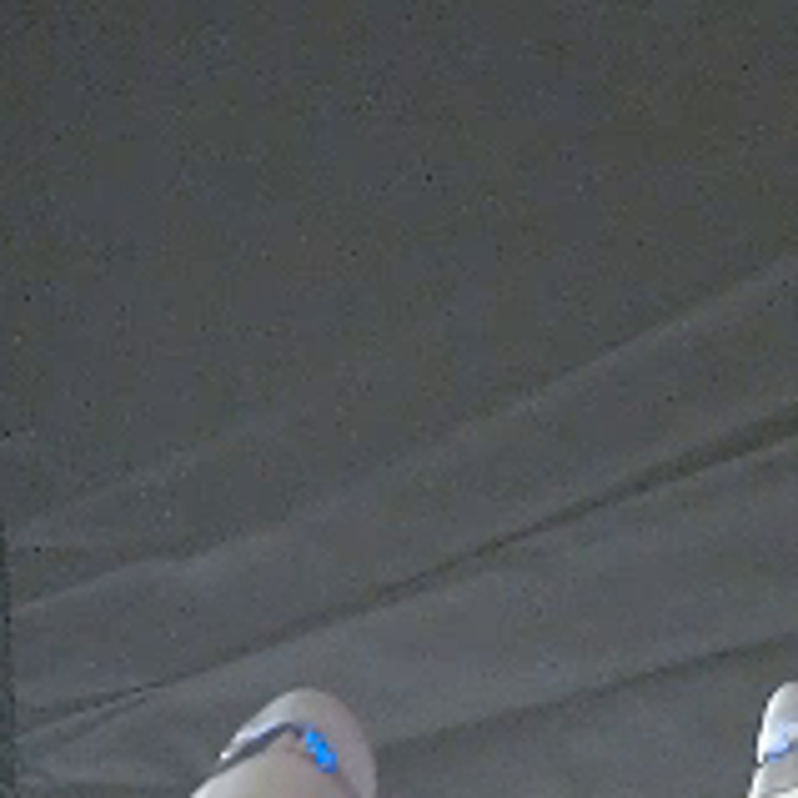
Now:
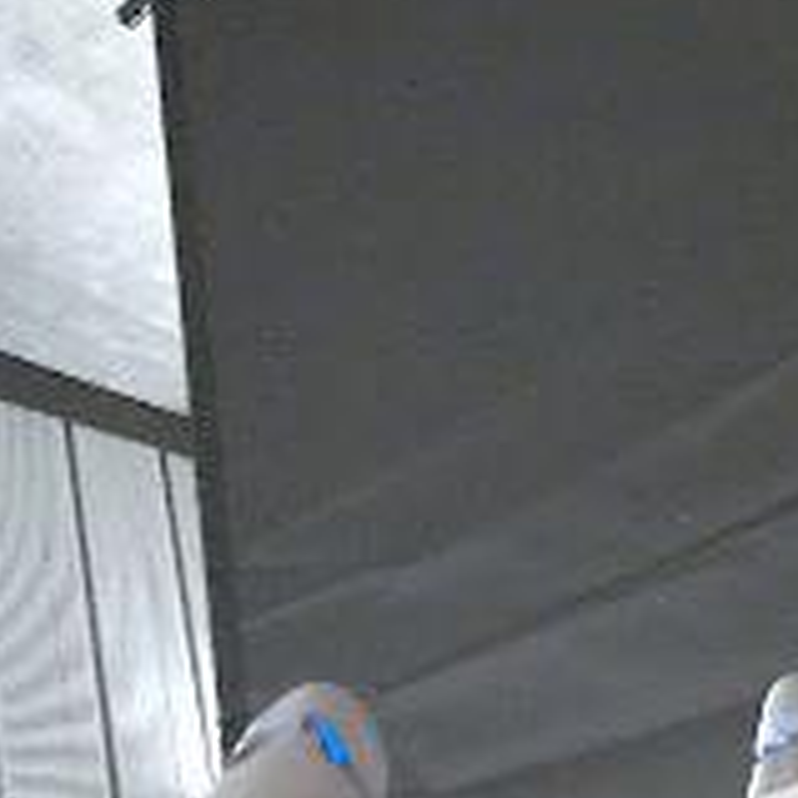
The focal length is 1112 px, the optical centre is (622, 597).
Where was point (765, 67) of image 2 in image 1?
[568, 73]
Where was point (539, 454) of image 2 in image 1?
[332, 446]
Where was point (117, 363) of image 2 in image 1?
out of view
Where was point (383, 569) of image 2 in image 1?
[167, 558]
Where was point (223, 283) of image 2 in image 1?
[4, 245]
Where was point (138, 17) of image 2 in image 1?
out of view
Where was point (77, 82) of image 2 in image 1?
out of view
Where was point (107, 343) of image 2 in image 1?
out of view
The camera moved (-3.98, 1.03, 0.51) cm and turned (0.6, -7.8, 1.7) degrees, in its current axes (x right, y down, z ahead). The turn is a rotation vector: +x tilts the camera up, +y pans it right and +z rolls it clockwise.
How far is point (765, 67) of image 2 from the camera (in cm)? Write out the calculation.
Match in image 1: (568, 73)
Lens distortion: small, but non-square pixels can throw off triangulation
Depth by eye ~ 75.3 cm
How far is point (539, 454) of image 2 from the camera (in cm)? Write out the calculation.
Match in image 1: (332, 446)
Lens distortion: small, but non-square pixels can throw off triangulation
Depth by eye ~ 81.8 cm
